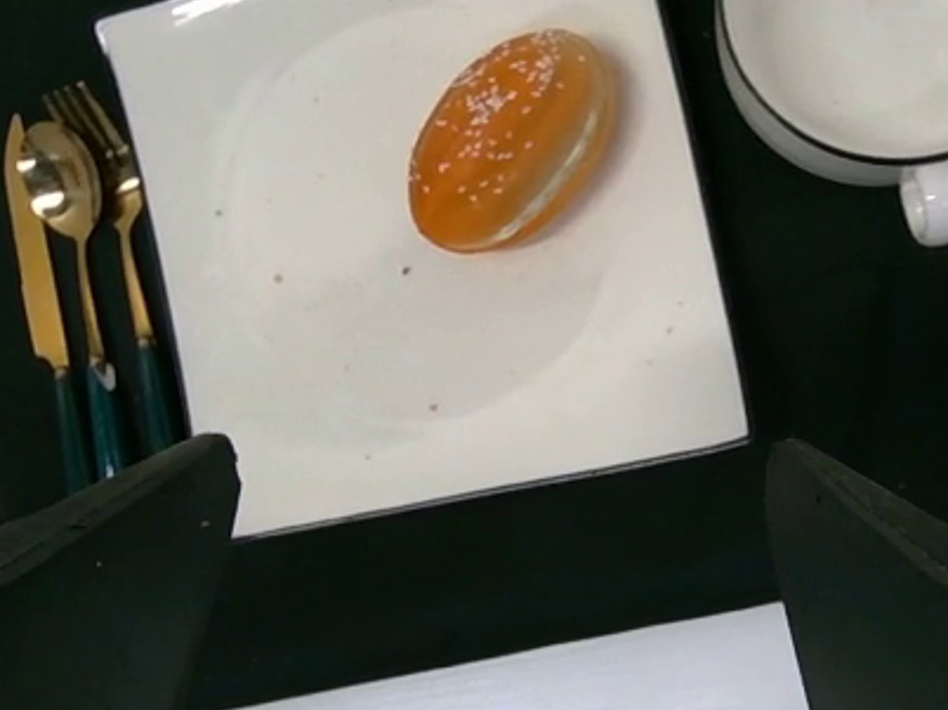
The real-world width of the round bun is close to 2 inches.
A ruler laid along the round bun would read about 3 inches.
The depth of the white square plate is 14 inches.
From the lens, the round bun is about 12 inches away.
